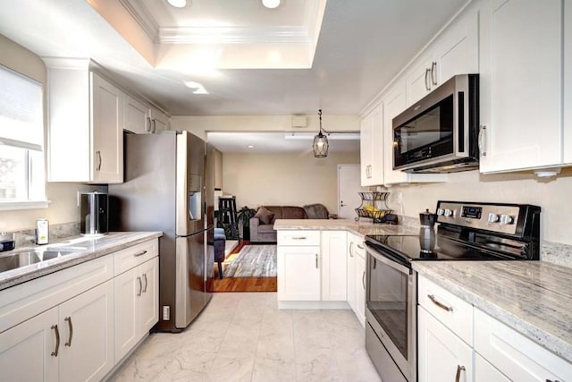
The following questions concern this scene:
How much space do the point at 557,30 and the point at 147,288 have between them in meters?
2.75

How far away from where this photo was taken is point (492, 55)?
1.23 metres

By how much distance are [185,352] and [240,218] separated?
199 inches

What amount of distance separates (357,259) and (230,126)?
87.6 inches

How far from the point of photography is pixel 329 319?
2.64m

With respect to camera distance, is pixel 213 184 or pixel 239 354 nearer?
pixel 239 354

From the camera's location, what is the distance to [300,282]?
110 inches

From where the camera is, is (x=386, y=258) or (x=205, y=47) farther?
(x=205, y=47)

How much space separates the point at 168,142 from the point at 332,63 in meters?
1.53

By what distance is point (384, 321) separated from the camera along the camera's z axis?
5.56 ft

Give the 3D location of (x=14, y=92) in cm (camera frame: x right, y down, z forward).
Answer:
(-176, -64, 178)

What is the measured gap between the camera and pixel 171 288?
2422 mm

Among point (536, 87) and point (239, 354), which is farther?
point (239, 354)

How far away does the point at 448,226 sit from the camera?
191cm

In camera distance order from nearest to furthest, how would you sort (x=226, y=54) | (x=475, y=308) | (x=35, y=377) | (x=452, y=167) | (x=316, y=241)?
(x=475, y=308) < (x=35, y=377) < (x=452, y=167) < (x=226, y=54) < (x=316, y=241)

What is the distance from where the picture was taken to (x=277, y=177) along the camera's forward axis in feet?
24.7

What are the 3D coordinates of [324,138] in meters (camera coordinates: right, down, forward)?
(0.43, -0.59, 3.05)

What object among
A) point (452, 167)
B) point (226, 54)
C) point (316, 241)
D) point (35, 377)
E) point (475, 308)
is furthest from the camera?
point (316, 241)

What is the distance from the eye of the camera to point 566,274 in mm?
1065

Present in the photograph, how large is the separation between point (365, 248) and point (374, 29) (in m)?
1.47

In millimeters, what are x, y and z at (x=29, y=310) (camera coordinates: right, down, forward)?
(-1075, 503, 1151)

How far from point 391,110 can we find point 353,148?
442 cm

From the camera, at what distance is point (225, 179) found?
7.54 m
